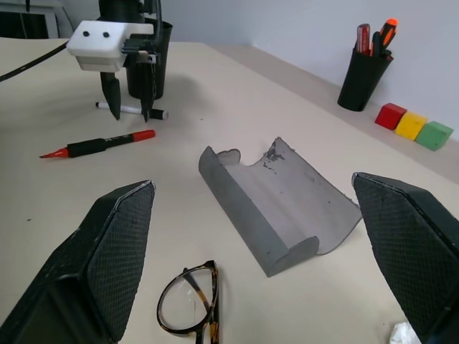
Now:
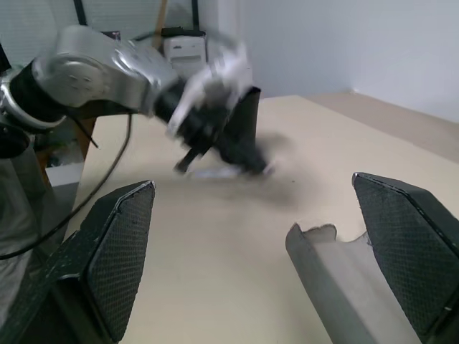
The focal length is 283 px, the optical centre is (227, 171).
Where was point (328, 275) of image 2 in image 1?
[236, 182]
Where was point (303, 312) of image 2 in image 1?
[215, 214]
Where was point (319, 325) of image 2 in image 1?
[228, 222]
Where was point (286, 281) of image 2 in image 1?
[201, 194]
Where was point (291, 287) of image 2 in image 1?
[205, 198]
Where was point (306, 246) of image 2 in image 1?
[218, 163]
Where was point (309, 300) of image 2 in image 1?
[220, 206]
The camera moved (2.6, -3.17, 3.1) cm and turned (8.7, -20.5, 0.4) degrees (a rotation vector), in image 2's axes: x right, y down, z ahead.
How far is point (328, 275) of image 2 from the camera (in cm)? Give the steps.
Same point in image 1: (236, 182)
Lens distortion: small
Without the rotation = (236, 182) rotated by (-8.7, 20.5, -0.4) degrees = (345, 228)
Parallax in y = 228 - 275 = -47 px
Pixels from centre = 228 - 171 = 57 px
Depth = (focal length * move down - pixels from centre * move ahead) / parallax = (283 * (-3.17) - 57 * 3.1) / (-47) = (-897.11 - 176.7) / (-47) = -1073.81 / (-47) = 22.8 cm
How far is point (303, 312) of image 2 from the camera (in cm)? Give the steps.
Same point in image 1: (215, 214)
Lens distortion: small
Without the rotation = (215, 214) rotated by (-8.7, 20.5, -0.4) degrees = (322, 263)
Parallax in y = 263 - 312 = -49 px
Pixels from centre = 263 - 171 = 92 px
Depth = (focal length * move down - pixels from centre * move ahead) / parallax = (283 * (-3.17) - 92 * 3.1) / (-49) = (-897.11 - 285.2) / (-49) = -1182.31 / (-49) = 24.1 cm
